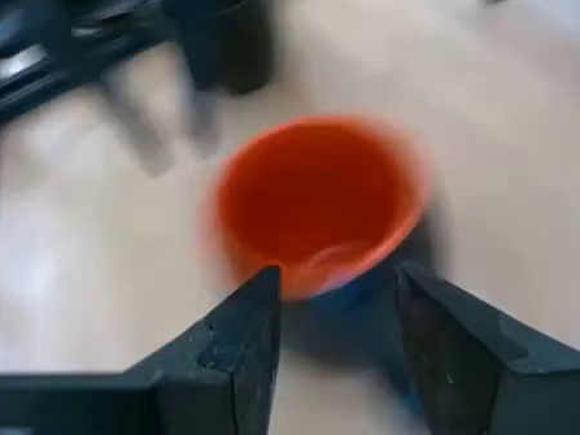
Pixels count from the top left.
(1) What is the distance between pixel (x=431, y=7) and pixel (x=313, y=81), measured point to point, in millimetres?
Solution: 134 mm
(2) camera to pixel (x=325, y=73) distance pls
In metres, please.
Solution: 0.369 m
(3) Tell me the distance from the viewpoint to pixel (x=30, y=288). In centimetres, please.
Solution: 31.9 cm
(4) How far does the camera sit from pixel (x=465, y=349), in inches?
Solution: 2.8 in
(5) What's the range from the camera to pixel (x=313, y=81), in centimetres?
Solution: 36.5 cm
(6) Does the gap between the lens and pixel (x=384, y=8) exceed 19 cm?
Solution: yep
